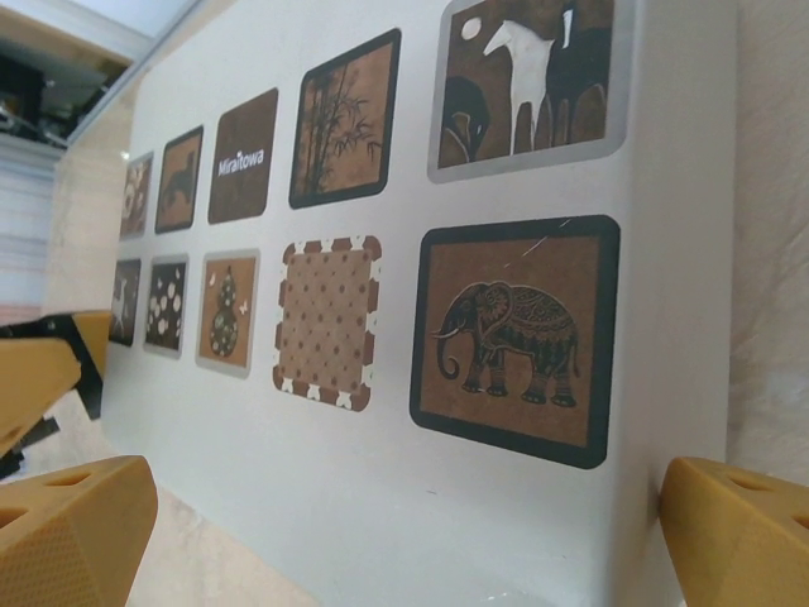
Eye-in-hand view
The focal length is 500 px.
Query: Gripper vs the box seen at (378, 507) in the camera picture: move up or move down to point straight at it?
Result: Aiming the end effector at the box seen at (378, 507) requires, in the camera image, a move down.
